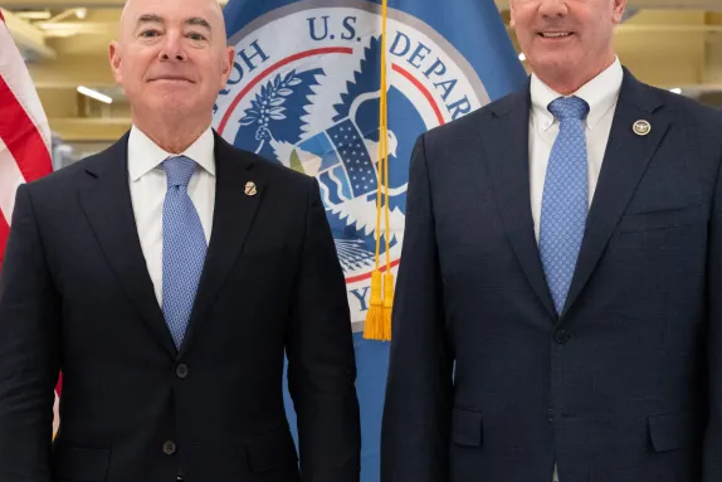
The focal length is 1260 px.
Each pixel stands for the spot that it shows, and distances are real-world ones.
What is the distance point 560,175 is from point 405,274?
0.26 m

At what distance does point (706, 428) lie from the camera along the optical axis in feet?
5.70

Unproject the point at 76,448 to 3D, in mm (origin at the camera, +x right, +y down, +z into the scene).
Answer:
(-411, 300, 1813)

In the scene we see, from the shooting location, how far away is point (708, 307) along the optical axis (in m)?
1.72

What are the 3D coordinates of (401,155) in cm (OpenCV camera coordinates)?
(9, -18, 272)

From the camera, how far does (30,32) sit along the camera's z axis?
14.0 meters

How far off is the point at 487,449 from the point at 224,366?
391 millimetres

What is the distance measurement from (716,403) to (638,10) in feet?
35.8

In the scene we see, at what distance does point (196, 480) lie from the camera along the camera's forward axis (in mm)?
1784

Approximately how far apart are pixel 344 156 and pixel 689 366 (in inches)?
46.9

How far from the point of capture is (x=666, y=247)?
1706 millimetres

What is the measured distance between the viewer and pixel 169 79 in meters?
1.85

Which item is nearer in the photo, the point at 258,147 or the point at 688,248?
the point at 688,248

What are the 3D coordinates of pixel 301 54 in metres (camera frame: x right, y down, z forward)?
(-0.13, -0.40, 2.71)

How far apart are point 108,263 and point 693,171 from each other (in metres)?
0.83

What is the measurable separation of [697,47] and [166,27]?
1508 centimetres

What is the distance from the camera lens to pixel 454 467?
1774 mm

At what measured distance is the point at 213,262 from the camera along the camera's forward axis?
181cm

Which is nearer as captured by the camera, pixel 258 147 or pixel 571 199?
pixel 571 199

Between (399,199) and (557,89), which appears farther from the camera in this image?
(399,199)

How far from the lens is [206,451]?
179 cm
